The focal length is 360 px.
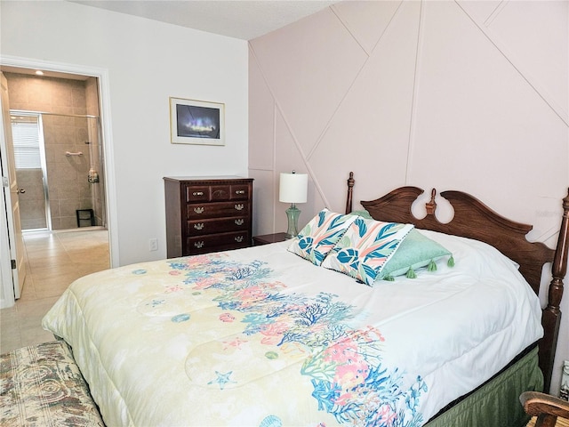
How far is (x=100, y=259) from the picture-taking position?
465 centimetres

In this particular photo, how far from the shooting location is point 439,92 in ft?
7.72

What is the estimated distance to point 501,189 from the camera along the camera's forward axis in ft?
6.91

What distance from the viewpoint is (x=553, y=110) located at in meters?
1.88

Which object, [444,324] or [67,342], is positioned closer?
[444,324]

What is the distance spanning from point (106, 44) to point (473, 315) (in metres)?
3.57

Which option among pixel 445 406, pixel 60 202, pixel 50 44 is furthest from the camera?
pixel 60 202

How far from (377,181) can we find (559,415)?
1.91m

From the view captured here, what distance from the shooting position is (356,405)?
44.4 inches

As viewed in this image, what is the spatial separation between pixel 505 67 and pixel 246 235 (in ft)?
8.55

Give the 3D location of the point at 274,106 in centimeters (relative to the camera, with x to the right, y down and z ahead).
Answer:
(-11, -112, 378)

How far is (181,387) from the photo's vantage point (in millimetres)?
1016

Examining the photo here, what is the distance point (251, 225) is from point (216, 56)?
6.09 feet

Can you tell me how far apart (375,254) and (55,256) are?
4.45 metres

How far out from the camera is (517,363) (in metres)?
1.82

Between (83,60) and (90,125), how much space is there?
3.62 meters

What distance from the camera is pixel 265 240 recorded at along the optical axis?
3.35 metres

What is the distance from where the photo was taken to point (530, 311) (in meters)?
1.78

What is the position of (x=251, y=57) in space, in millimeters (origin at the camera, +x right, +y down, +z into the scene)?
(-372, -1740, 4051)

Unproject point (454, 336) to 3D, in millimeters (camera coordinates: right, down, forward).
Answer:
(674, 488, 1438)

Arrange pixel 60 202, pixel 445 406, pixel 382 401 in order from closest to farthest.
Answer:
pixel 382 401 → pixel 445 406 → pixel 60 202

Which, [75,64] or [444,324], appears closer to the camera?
[444,324]

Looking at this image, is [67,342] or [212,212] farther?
[212,212]
